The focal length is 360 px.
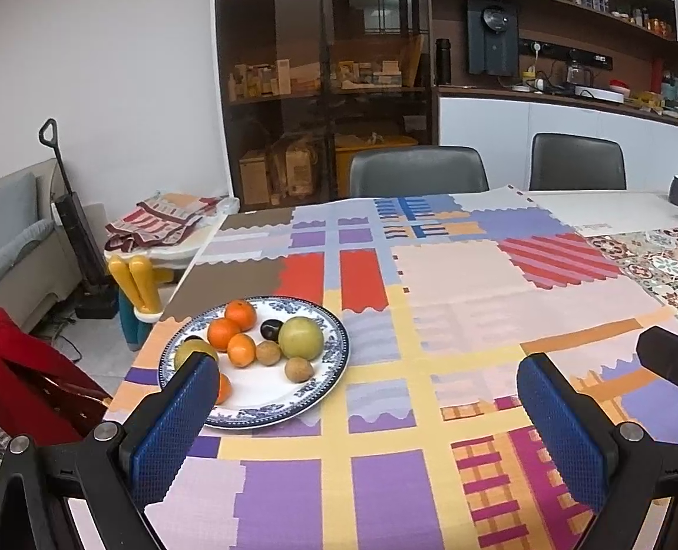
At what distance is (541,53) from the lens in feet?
4.515

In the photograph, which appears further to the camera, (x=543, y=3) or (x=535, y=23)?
(x=535, y=23)

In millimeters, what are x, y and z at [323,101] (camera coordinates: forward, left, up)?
(1292, 69, 671)

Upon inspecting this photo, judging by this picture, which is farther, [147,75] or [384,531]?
[147,75]

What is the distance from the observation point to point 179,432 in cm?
8.6

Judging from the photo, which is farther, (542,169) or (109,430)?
(542,169)

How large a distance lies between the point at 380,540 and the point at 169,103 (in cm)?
185.3

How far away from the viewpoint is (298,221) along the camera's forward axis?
749mm

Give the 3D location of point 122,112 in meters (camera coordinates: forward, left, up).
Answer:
(1.483, 1.132, 0.804)

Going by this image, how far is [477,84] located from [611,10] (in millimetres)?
1093

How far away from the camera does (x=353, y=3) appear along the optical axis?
1201 millimetres

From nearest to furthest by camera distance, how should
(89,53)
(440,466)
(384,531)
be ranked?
1. (384,531)
2. (440,466)
3. (89,53)

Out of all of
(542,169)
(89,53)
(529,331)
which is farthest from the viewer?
(89,53)

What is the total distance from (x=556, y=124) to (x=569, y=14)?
32.33 inches

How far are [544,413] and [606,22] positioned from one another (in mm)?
2272

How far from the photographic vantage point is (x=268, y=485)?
25.8 cm

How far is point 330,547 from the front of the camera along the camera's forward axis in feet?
0.685

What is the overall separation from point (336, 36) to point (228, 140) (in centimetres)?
63.3

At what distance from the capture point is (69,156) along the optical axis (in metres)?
1.555

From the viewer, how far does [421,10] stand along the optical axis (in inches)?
44.26

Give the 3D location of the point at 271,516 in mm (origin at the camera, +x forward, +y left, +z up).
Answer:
(233, 56, -188)

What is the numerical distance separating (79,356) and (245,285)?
1.541 meters

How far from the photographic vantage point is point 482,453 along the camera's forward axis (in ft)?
0.867
